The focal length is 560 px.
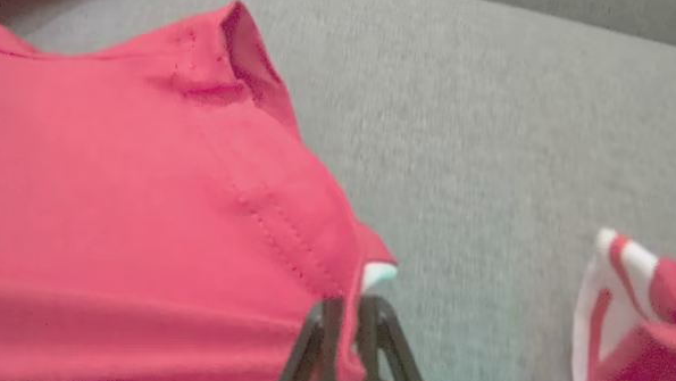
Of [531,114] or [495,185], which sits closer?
[495,185]

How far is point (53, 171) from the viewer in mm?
147

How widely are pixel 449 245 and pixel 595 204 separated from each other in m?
0.056

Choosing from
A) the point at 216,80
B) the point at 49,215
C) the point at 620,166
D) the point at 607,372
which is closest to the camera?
the point at 607,372

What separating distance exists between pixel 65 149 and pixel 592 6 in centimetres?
33.8

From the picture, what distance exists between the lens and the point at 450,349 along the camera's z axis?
14.1 cm

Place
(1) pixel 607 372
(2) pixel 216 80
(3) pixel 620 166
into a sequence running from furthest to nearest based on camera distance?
(3) pixel 620 166 → (2) pixel 216 80 → (1) pixel 607 372

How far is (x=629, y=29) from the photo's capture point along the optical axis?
14.78 inches

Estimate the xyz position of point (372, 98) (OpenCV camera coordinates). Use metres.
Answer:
(0.012, -0.031, 0.199)

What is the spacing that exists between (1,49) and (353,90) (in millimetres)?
114

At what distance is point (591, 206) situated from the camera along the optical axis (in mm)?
180

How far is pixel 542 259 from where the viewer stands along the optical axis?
0.535 ft

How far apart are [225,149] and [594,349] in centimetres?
10.8

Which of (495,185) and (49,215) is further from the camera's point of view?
(495,185)

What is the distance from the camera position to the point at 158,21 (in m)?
0.212

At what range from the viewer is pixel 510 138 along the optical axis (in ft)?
0.643

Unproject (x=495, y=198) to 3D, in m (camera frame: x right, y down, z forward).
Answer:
(0.049, 0.003, 0.176)

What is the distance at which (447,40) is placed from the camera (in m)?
0.231

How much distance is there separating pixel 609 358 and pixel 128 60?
0.160 meters

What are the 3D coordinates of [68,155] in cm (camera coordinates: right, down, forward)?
(-7.2, -0.9, 15.2)

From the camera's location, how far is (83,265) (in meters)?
0.126

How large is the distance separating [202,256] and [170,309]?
0.017 meters

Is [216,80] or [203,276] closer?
[203,276]
